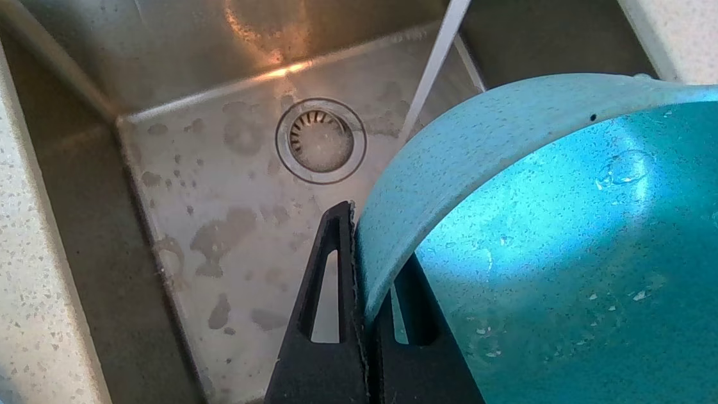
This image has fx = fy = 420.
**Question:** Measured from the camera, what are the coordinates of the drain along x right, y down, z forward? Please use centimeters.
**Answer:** (0.7, -13.5, 54.0)

